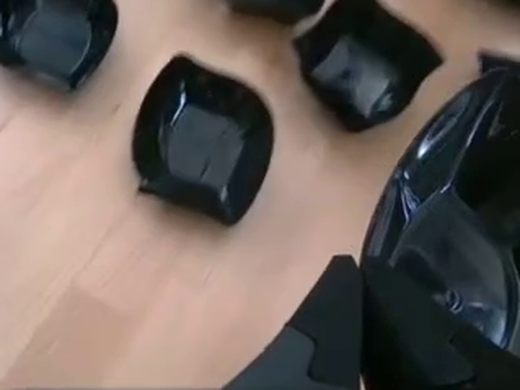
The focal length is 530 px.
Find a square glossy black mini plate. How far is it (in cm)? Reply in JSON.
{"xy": [367, 54], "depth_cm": 42.6}
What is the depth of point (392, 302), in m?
0.081
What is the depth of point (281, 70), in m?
0.415
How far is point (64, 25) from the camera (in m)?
0.376
